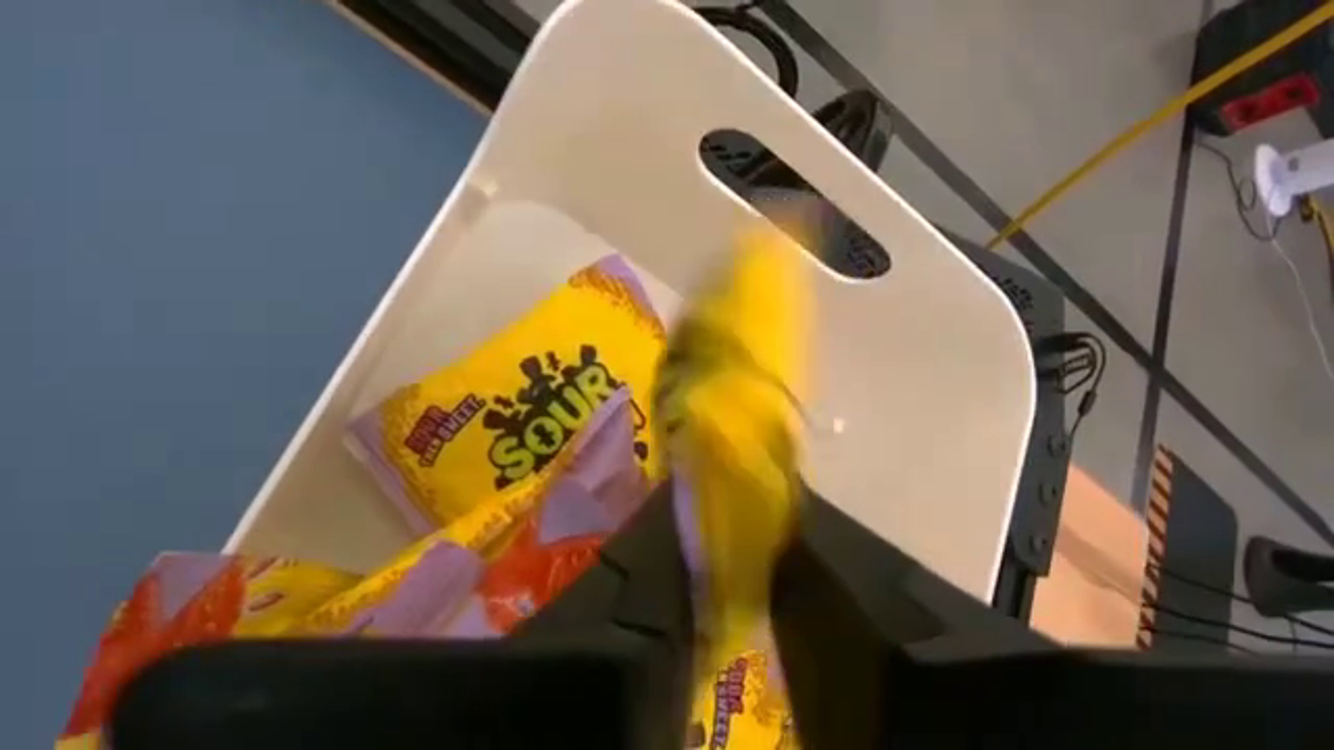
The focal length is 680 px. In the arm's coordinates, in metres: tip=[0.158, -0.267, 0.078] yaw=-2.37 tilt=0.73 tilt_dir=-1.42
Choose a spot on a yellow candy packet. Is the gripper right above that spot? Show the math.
Yellow candy packet: at (734, 407)
Where the gripper would land: (562, 505)
Offset right in the picture: about -0.018 m (measured parallel to the ground, though from here the point appears right of the landing spot)
Offset up in the picture: about 0.009 m
Picture right, in the arm's axes = (cos(yaw), sin(yaw)) = (cos(-2.37), sin(-2.37)) = (-0.717, -0.697)
Picture up, in the arm's axes = (-sin(yaw), cos(yaw)) = (0.697, -0.717)
Move = offset right * picture right + offset up * picture up = -0.018 * (-0.717, -0.697) + 0.009 * (0.697, -0.717) = (0.019, 0.006) m
New position = tip + move = (0.158, -0.267) + (0.019, 0.006) = (0.177, -0.261) m
Distance to move = sqrt(0.019^2 + 0.006^2) = 0.01992 m
Lined up (within 0.02 m)? 0.01992 < 0.02, so yes
